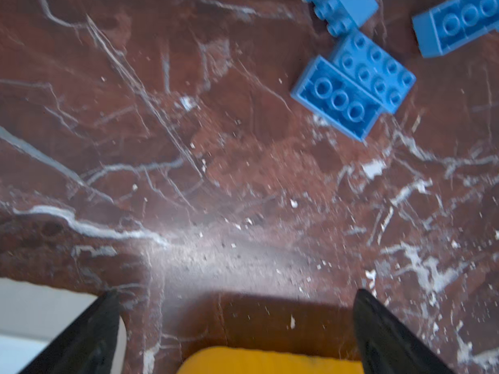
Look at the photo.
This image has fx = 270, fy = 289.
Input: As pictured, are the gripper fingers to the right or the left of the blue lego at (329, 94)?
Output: left
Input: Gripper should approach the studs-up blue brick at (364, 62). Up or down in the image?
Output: up
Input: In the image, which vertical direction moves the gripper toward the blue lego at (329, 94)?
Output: up
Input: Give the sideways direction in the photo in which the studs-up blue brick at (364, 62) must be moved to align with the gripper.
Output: left
